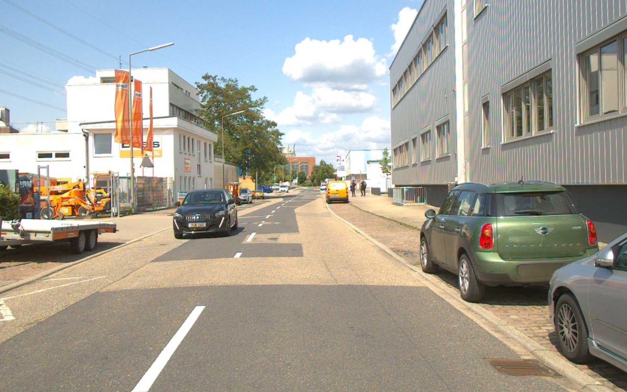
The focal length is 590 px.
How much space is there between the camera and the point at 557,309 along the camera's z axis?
572 cm

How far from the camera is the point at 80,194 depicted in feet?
108

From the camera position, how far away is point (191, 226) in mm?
18472

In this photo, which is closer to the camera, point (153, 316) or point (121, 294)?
point (153, 316)

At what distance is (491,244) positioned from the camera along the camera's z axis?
25.7 feet

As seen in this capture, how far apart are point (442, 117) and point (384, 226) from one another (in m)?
8.56

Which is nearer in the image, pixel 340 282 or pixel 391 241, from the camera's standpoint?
pixel 340 282

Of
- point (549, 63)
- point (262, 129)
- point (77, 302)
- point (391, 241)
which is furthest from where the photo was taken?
point (262, 129)

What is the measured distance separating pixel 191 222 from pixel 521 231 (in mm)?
12510

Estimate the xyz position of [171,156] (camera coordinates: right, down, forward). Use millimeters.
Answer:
(-10256, -2710, 42626)

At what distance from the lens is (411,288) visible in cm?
909

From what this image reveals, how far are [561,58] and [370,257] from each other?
22.6 feet

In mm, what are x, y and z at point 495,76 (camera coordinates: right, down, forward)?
(6283, -3930, 20442)

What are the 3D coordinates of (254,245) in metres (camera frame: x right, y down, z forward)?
(-1.51, 1.19, 15.10)

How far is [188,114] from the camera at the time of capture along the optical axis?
73472mm

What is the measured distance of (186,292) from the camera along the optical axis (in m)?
8.57

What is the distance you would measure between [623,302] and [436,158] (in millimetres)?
26659

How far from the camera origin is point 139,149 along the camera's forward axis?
3744cm

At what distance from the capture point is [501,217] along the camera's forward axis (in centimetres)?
773

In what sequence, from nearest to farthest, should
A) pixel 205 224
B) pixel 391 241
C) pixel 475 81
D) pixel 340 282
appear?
pixel 340 282, pixel 391 241, pixel 205 224, pixel 475 81

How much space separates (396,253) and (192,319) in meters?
8.06

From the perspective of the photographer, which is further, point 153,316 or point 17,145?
point 17,145

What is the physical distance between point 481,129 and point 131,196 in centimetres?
1930
